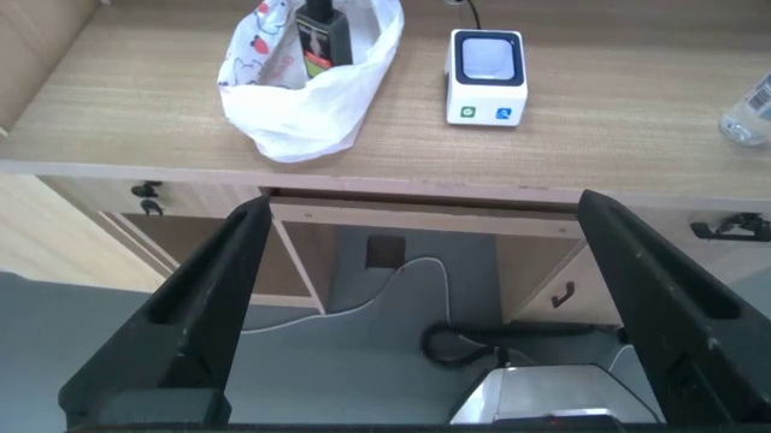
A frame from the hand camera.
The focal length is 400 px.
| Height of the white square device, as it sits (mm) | 68 |
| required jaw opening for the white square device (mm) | 96 |
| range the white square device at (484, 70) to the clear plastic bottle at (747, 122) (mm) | 342 |
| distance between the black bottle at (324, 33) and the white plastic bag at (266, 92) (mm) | 124 |
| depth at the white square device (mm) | 493 |
